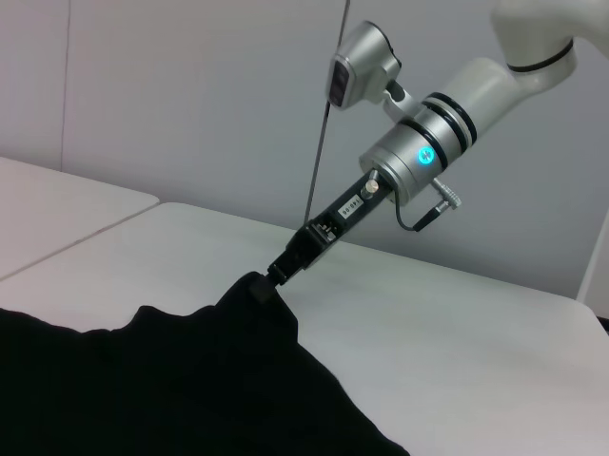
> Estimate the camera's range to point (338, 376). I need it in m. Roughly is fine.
roughly 0.45 metres
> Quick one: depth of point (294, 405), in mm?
roughly 384 millimetres
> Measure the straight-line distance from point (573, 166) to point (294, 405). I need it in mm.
roughly 512 millimetres
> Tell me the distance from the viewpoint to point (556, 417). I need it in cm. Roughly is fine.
roughly 45 centimetres
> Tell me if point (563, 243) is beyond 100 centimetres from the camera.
no
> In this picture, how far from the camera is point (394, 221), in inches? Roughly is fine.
roughly 31 inches
